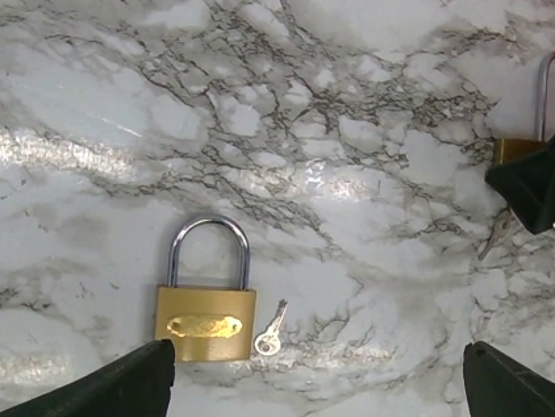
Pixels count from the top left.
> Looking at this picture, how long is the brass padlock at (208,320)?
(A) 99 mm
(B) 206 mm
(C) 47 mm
A
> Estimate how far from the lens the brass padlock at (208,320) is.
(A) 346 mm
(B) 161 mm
A
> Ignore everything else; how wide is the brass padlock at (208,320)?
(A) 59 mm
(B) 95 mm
A
